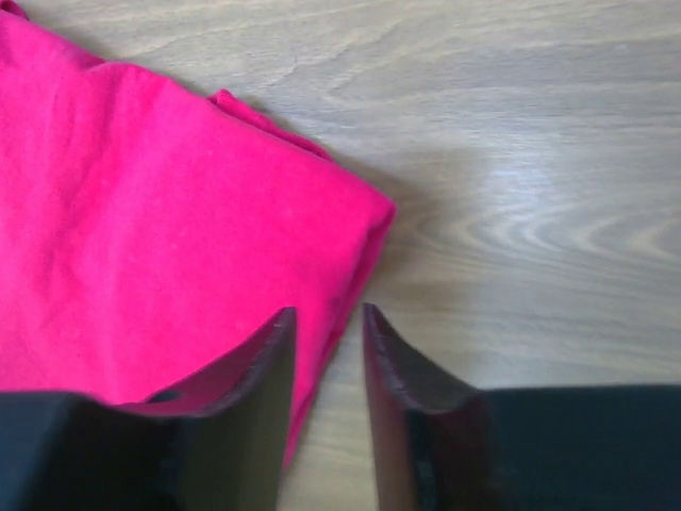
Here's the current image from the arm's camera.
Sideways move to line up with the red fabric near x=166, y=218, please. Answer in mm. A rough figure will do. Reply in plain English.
The horizontal offset in the image from the tool tip to the red fabric is 77 millimeters to the left.
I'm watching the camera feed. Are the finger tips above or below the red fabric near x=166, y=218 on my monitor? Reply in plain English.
In the picture, the finger tips are below the red fabric near x=166, y=218.
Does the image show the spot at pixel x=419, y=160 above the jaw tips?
Yes.
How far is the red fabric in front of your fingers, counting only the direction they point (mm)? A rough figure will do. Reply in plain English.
The forward distance from the fingertips along the tool axis to the red fabric is 60 millimeters.
